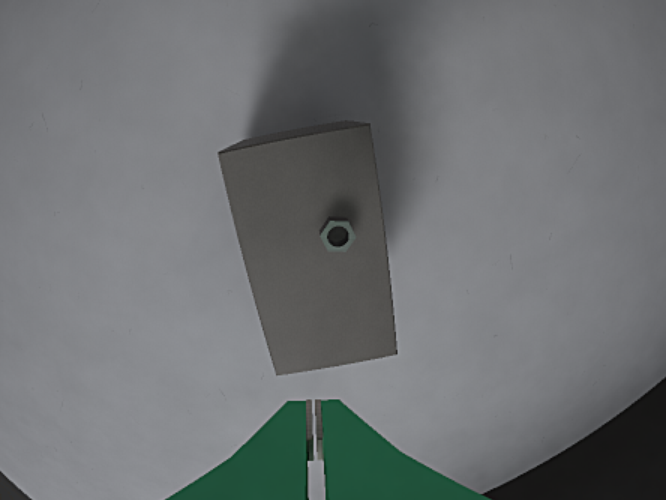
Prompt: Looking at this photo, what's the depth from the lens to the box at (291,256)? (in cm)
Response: The camera sees the box at (291,256) at a depth of 16.1cm.

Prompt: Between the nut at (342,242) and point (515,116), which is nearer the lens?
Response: Depth-wise, of point (515,116) and the nut at (342,242), the nearer is the nut at (342,242).

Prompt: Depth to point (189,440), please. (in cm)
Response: Looking through the camera, point (189,440) is about 30.1cm away.

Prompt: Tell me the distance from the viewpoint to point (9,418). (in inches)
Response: Point (9,418) sits 11.2in from the camera.

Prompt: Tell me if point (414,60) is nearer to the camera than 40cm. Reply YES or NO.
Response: YES

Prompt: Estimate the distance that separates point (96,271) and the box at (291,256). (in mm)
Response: Going straight from point (96,271) to the box at (291,256) covers 172mm.

